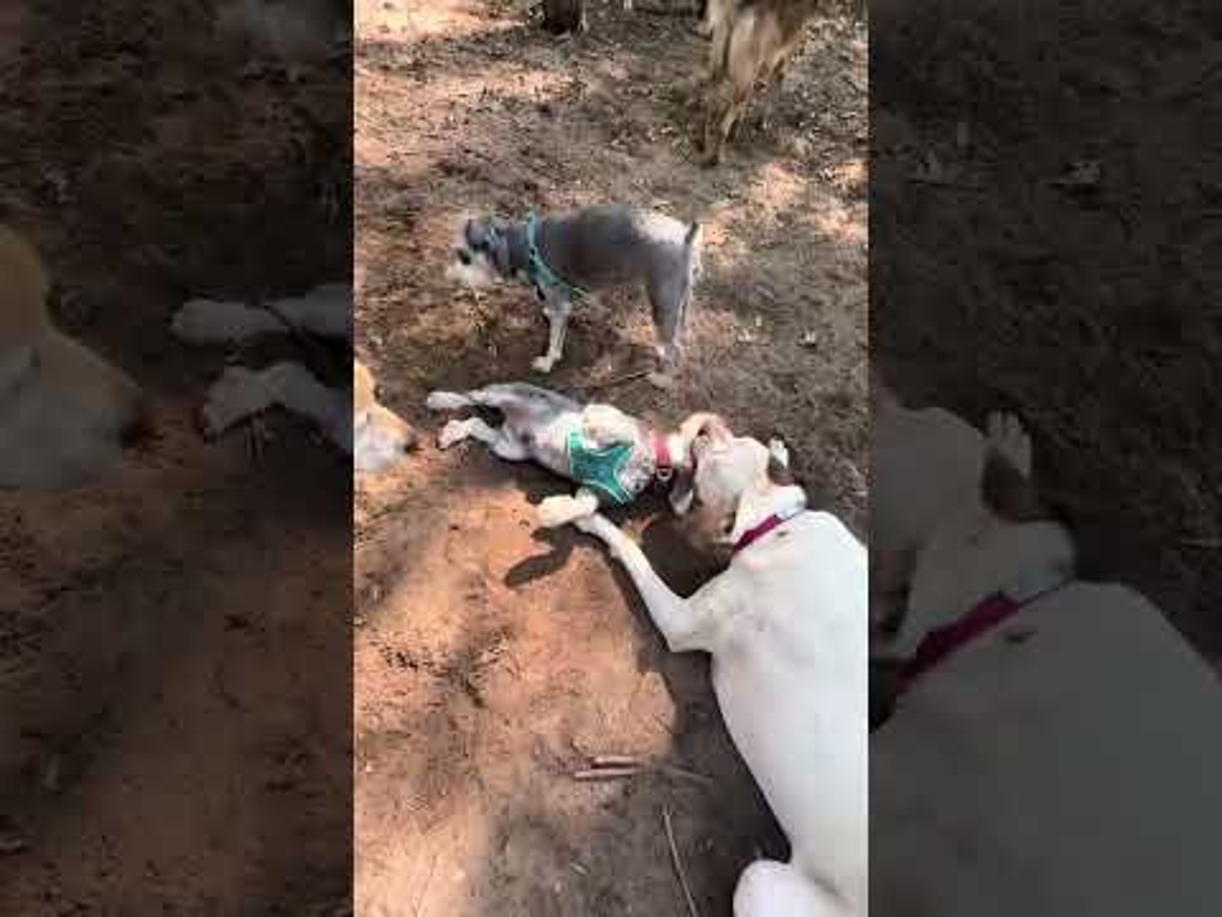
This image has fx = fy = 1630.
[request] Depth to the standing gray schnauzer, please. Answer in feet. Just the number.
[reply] 11.8
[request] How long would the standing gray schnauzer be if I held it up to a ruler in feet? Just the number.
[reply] 1.7
